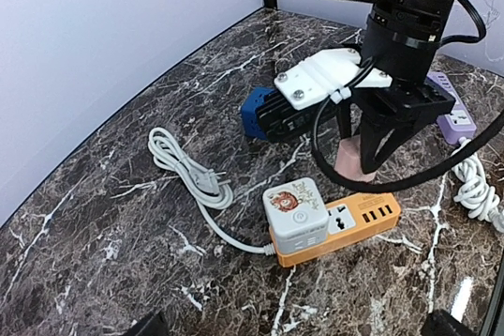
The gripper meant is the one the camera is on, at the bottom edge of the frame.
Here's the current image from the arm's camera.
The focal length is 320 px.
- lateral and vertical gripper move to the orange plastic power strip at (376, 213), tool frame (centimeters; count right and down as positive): (9.7, 11.9)
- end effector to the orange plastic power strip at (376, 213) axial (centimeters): 25.6
